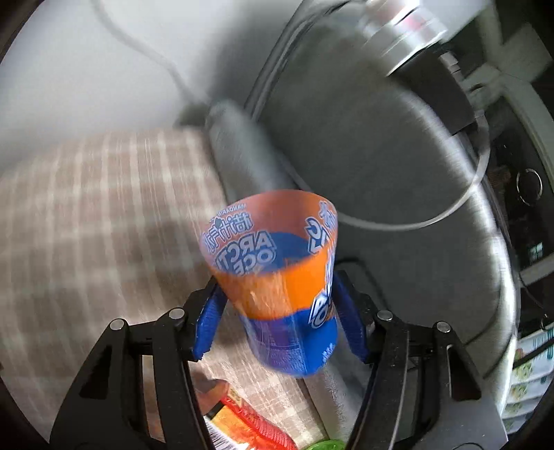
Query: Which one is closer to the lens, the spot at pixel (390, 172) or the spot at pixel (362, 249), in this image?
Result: spot at pixel (390, 172)
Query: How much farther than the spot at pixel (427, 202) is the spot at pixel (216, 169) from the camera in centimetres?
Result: 8.2
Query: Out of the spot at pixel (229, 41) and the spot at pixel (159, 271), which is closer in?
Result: spot at pixel (159, 271)
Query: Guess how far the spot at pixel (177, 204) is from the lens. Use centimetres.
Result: 17.0
